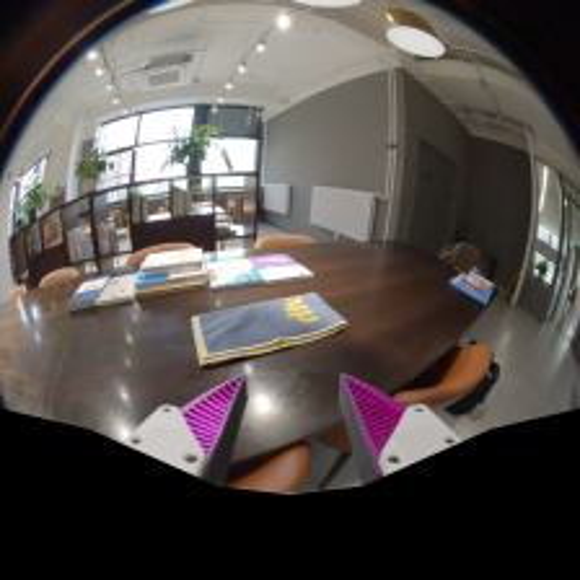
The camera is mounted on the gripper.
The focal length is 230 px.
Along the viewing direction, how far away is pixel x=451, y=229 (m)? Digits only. 3.13
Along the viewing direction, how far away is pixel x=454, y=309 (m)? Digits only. 0.69
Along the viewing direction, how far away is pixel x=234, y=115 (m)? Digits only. 4.67
